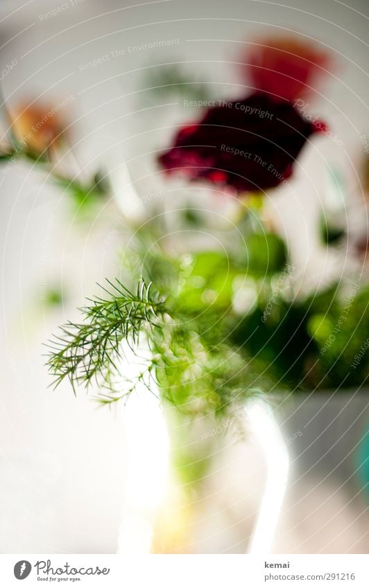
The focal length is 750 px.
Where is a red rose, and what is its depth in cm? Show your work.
Position in the image: (241, 144)
Opposite edges: (159, 161), (315, 129)
Span in pixels = √((315 − 159)² + (161 − 129)²) = 159 px
Real span ≈ 8.0 cm
Distance = focal length × real span / span in pixels = 750 × 8.0 / 159 = 37.7 cm
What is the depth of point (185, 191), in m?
0.385
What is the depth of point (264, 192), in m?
0.379
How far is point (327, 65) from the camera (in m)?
0.394
